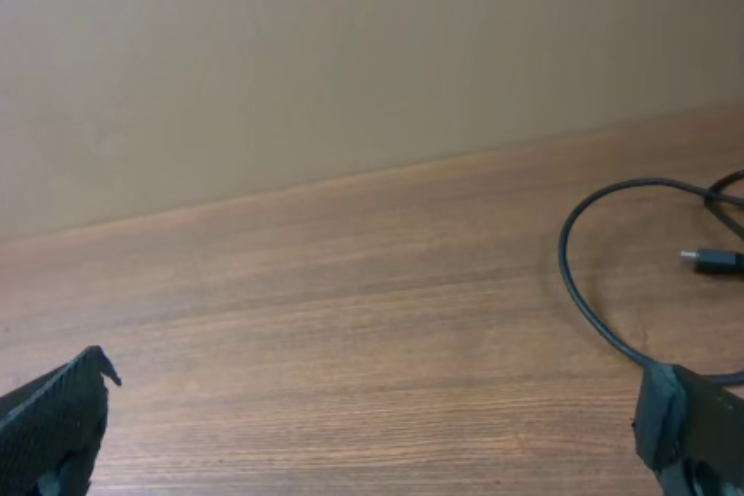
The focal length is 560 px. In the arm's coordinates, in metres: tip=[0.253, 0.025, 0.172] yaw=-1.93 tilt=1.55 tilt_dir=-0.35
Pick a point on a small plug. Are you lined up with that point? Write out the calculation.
Small plug: pixel (715, 261)
Where the gripper would land if it went straight down: below the picture
Offset right in the picture ~ 0.170 m
Offset up in the picture ~ 0.225 m
Picture right, in the arm's axes = (cos(yaw), sin(yaw)) = (cos(-1.93), sin(-1.93)) = (-0.352, -0.936)
Picture up, in the arm's axes = (-sin(yaw), cos(yaw)) = (0.936, -0.352)
Move = offset right * picture right + offset up * picture up = 0.170 * (-0.352, -0.936) + 0.225 * (0.936, -0.352) = (0.151, -0.238) m
Goal = tip + move = (0.253, 0.025) + (0.151, -0.238) = (0.404, -0.213) m
Distance to move = sqrt(0.151**2 + (-0.238)**2) = 0.282 m
Lined up (within 0.02 m)? 0.282 >= 0.02, so no
